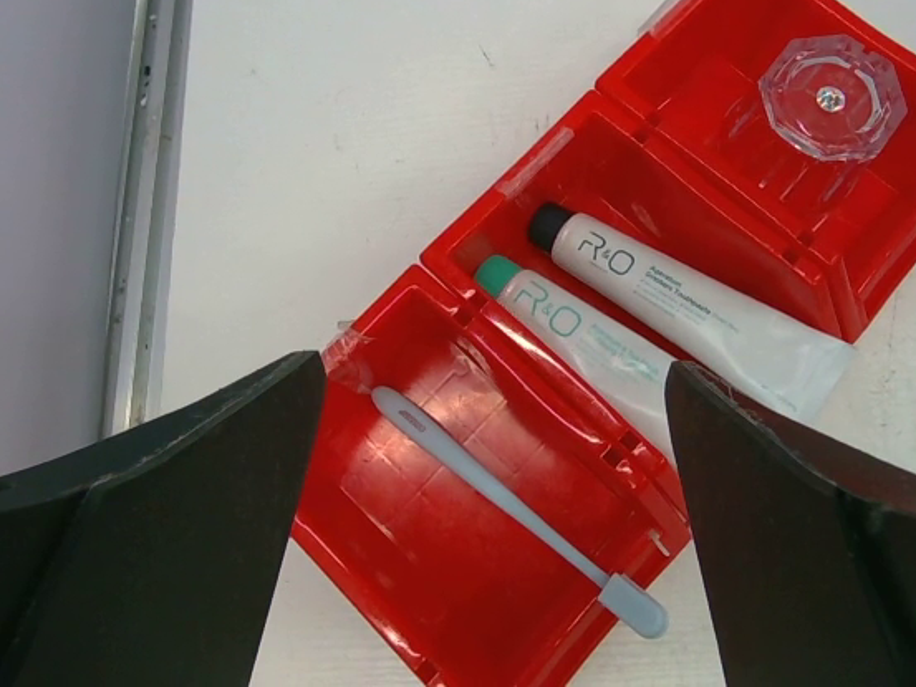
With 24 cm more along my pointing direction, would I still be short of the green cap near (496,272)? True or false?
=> false
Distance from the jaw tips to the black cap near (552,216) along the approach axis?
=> 16.9 cm
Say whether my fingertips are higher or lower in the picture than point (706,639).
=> higher
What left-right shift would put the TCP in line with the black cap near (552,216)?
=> 2.3 cm to the right
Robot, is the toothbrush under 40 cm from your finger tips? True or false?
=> true
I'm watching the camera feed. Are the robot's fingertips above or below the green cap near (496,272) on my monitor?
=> below
